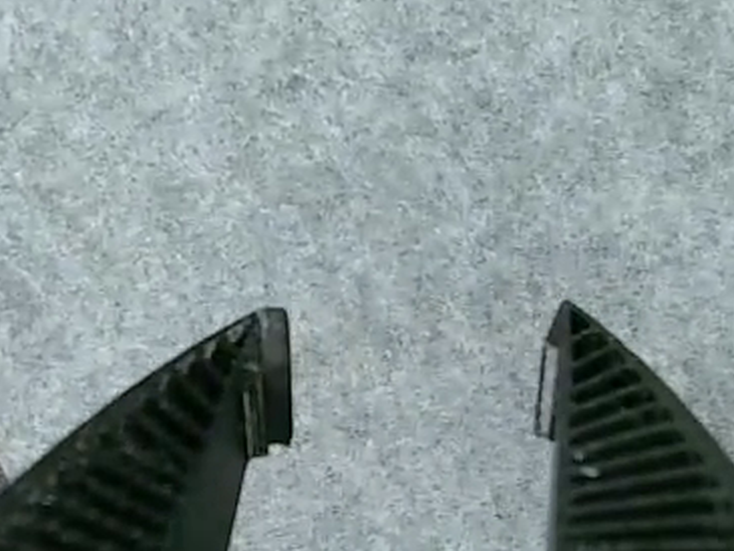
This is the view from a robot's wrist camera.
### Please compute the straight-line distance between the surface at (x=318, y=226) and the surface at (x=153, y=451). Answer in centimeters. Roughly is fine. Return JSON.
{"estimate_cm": 17}

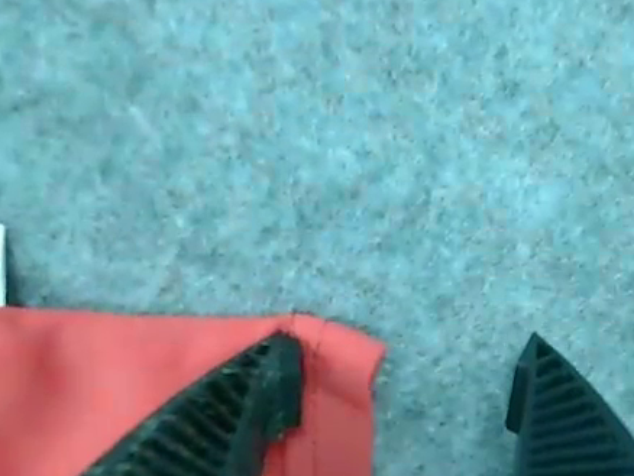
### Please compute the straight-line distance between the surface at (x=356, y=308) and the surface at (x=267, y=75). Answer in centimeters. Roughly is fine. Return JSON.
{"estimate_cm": 4}

